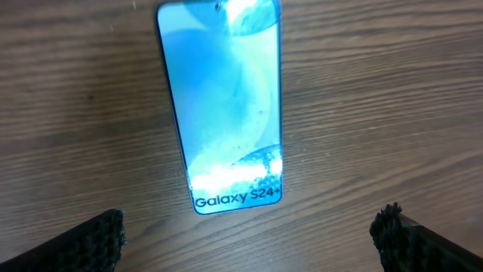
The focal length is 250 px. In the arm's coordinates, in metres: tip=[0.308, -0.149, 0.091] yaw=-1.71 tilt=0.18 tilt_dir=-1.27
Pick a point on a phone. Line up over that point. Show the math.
Phone: at (219, 35)
Going straight down, the gripper lands at: (221, 137)
Gap right in the picture: about 0.000 m
Gap up in the picture: about 0.069 m
Picture right, in the arm's axes = (cos(yaw), sin(yaw)) = (cos(-1.71), sin(-1.71)) = (-0.139, -0.990)
Picture up, in the arm's axes = (-sin(yaw), cos(yaw)) = (0.990, -0.139)
Move = gap right * picture right + gap up * picture up = 0.000 * (-0.139, -0.990) + 0.069 * (0.990, -0.139) = (0.068, -0.010) m
Target = tip + move = (0.308, -0.149) + (0.068, -0.010) = (0.376, -0.159) m
Length of the move = sqrt(0.068^2 + (-0.010)^2) = 0.069 m
Lined up to begin with (within 0.02 m)? 0.069 >= 0.02, so no
